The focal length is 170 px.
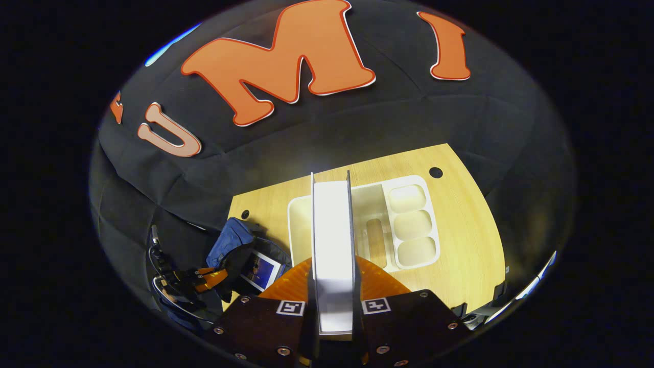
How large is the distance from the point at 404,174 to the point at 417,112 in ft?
0.905

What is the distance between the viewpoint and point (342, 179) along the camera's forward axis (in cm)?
64.9

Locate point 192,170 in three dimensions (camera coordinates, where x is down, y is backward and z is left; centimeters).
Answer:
(-8.2, -48.5, 54.2)

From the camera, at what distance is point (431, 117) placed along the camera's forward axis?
15.72 inches

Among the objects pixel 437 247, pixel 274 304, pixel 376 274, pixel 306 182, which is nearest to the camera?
pixel 274 304

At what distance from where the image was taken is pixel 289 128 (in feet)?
1.375

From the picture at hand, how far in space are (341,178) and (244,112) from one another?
0.450 meters

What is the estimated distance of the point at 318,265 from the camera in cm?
11.0

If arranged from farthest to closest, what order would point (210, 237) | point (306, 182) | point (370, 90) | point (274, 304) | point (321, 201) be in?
1. point (210, 237)
2. point (306, 182)
3. point (370, 90)
4. point (321, 201)
5. point (274, 304)

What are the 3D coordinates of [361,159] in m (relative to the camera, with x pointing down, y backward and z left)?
(-0.132, -0.630, -0.134)

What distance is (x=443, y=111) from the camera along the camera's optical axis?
36.7cm

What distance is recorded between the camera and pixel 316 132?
45.4 centimetres

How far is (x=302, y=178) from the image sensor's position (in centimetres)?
70.8

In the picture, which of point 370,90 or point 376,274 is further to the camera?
point 370,90

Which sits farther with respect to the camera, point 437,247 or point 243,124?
point 243,124

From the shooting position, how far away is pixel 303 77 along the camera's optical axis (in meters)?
0.271

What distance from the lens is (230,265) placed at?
358 millimetres

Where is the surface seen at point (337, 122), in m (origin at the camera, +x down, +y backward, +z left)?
(-0.209, -0.424, -0.028)

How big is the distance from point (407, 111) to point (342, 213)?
17.27 inches

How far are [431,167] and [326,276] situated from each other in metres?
0.629

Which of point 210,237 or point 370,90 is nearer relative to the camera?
point 370,90

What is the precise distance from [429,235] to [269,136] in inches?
20.09

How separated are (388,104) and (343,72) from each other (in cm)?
16.4
